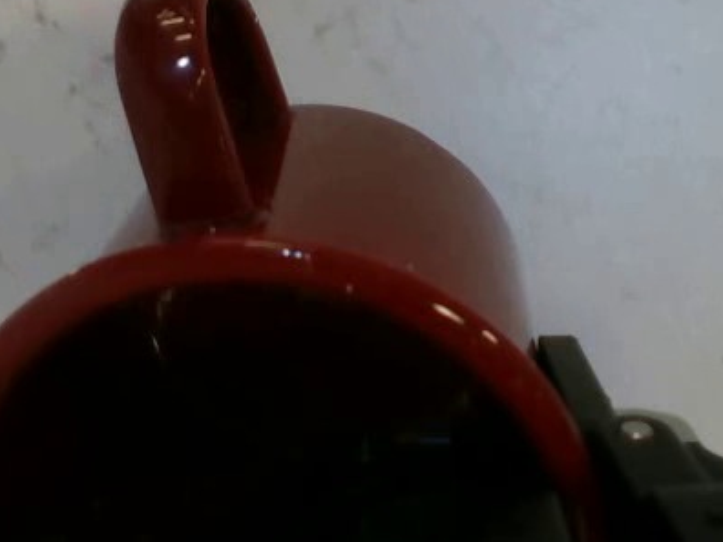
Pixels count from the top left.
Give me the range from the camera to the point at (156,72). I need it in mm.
133 millimetres.
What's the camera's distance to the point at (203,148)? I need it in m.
0.136 metres.
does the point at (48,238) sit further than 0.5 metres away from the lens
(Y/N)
N.
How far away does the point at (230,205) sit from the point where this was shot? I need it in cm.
13.8 centimetres.
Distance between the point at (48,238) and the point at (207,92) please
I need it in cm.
15.2 centimetres.
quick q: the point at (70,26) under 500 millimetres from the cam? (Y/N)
Y.
